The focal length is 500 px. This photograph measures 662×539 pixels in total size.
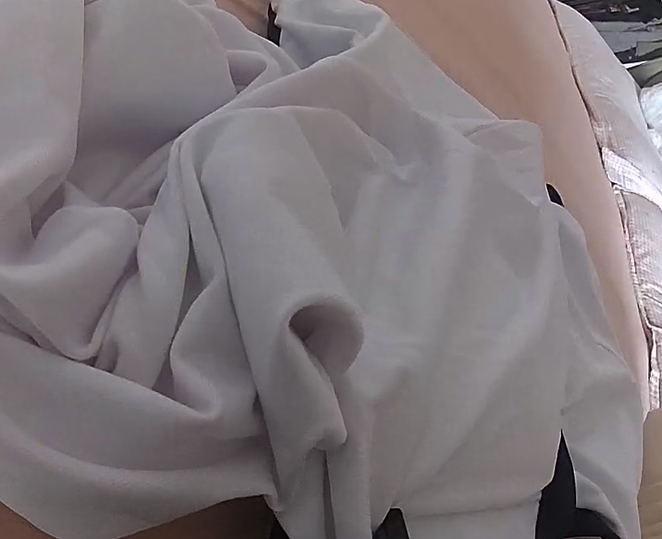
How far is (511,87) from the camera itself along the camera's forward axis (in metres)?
0.408

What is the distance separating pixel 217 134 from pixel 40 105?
3.9 cm

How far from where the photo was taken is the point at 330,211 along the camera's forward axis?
0.357 feet

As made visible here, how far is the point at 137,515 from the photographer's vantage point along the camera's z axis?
79 millimetres

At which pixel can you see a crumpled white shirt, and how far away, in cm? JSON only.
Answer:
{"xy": [198, 260], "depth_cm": 9.0}

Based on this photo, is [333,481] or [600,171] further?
[600,171]

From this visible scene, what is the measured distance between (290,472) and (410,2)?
344mm

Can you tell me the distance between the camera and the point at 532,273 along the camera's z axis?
0.149 metres

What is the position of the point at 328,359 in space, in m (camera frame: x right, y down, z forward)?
(0.000, 0.017, 0.093)

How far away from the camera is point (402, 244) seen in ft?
0.414

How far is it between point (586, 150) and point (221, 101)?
1.760ft

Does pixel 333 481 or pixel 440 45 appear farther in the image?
pixel 440 45

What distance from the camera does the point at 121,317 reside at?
3.27 inches

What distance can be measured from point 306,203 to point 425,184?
5.0cm

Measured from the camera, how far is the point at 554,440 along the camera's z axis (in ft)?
0.432

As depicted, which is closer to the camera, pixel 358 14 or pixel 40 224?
pixel 40 224

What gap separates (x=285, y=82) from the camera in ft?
0.402

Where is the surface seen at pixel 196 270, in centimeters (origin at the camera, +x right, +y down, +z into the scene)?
(-2.5, 0.0, 9.1)
